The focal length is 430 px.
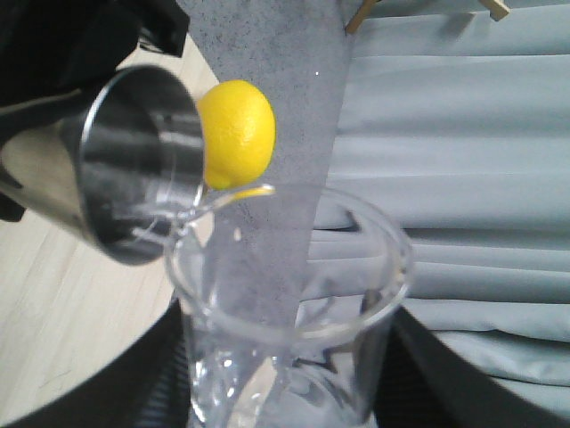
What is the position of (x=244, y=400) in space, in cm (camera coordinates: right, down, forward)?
(-0.8, 3.5, 7.8)

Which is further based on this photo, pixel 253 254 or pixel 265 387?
pixel 253 254

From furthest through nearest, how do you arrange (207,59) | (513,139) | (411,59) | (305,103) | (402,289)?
1. (411,59)
2. (513,139)
3. (305,103)
4. (207,59)
5. (402,289)

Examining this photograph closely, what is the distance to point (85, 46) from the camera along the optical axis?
0.395ft

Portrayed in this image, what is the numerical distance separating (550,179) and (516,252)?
12.7 cm

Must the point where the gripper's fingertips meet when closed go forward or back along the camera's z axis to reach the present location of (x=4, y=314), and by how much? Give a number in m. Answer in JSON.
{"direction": "forward", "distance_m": 0.088}

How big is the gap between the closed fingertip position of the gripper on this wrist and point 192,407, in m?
0.032

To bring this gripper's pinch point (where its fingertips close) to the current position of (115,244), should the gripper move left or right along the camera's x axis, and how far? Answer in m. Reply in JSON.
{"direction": "left", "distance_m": 0.040}

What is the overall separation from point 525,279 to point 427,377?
0.543m

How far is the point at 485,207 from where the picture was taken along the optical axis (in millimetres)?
620

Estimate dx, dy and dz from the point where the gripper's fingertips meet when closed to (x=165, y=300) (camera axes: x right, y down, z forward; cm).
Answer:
(-8.9, 3.8, 19.8)

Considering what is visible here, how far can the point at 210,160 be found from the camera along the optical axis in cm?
30.1

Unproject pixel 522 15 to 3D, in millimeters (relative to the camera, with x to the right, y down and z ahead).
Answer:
(408, -329, 766)

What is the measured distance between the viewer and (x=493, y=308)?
0.536 meters

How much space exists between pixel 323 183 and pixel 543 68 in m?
0.390

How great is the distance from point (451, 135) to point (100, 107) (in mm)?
722

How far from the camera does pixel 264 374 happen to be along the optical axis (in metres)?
0.073

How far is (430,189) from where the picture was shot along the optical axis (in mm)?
662

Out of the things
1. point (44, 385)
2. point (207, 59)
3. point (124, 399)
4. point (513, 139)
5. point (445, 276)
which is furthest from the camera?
point (513, 139)

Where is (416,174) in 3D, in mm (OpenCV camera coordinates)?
(206, -49, 703)

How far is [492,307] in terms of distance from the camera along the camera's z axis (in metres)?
0.539

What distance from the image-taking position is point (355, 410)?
8.6 cm

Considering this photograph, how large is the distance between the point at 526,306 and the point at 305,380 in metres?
0.541

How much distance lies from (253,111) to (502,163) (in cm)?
51.7

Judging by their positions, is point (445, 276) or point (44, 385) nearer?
point (44, 385)

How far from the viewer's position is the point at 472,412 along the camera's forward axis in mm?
65
